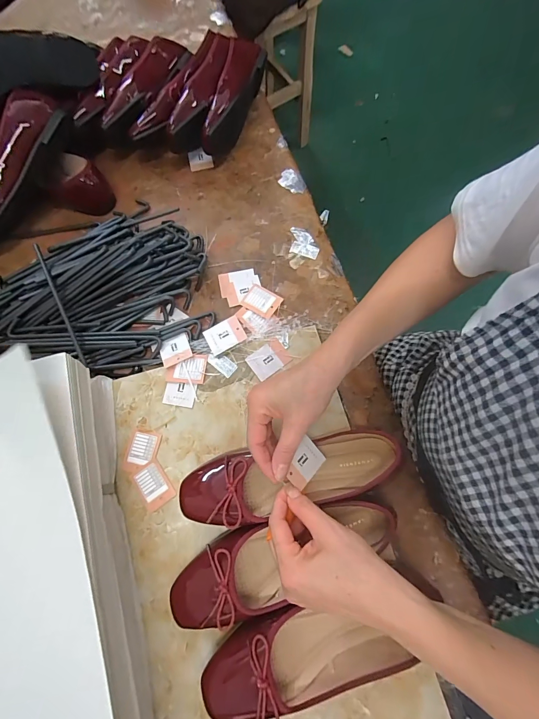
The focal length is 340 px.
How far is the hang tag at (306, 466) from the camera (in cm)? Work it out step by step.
Endpoints: (316, 446), (289, 482)
Actual size ≈ 4.7 cm
Size in the image = √((316 - 289)² + (482 - 446)²) = 45 px
Depth = focal length × actual size / size in the image = 340 × 4.7 / 45 = 35.5 cm
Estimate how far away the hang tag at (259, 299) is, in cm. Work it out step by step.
Endpoints: (246, 294), (277, 310)
Actual size ≈ 4.9 cm
Size in the image = √((277 - 246)² + (310 - 294)²) = 35 px
Depth = focal length × actual size / size in the image = 340 × 4.9 / 35 = 47.6 cm
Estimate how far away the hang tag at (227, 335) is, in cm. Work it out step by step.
Endpoints: (207, 345), (242, 326)
Actual size ≈ 5.1 cm
Size in the image = √((242 - 207)² + (345 - 326)²) = 40 px
Depth = focal length × actual size / size in the image = 340 × 5.1 / 40 = 43.3 cm
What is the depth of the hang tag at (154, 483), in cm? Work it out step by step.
Endpoints: (143, 467), (164, 504)
Actual size ≈ 5.0 cm
Size in the image = √((164 - 143)² + (504 - 467)²) = 43 px
Depth = focal length × actual size / size in the image = 340 × 5.0 / 43 = 39.5 cm
